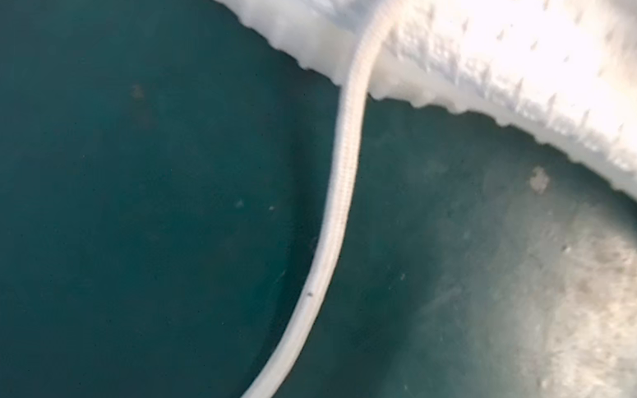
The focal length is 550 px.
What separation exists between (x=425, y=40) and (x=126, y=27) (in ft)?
0.243

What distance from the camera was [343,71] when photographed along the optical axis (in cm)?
11.6

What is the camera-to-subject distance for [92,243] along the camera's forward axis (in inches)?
5.59

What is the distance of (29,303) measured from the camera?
14.5 cm

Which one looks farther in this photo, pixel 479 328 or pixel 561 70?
pixel 479 328

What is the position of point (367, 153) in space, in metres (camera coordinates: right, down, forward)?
(0.013, -0.010, 0.133)

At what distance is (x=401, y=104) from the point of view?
13.1cm

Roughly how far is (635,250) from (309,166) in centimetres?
8.5

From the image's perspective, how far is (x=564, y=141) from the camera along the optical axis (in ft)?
0.324

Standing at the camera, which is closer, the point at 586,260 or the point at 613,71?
the point at 613,71

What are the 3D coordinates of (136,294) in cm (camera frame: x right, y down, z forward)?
(-4.0, 1.9, 14.3)

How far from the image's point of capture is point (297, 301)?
0.460ft

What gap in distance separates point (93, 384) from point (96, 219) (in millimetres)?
36

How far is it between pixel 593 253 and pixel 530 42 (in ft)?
0.223

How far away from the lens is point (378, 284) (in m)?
0.138

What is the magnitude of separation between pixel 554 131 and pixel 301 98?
61 mm

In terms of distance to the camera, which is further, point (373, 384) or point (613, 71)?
point (373, 384)

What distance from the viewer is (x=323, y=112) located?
0.133 m

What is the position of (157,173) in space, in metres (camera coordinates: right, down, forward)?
(-0.036, -0.006, 0.138)

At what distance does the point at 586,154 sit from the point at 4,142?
0.417ft

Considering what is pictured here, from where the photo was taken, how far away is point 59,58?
0.447ft
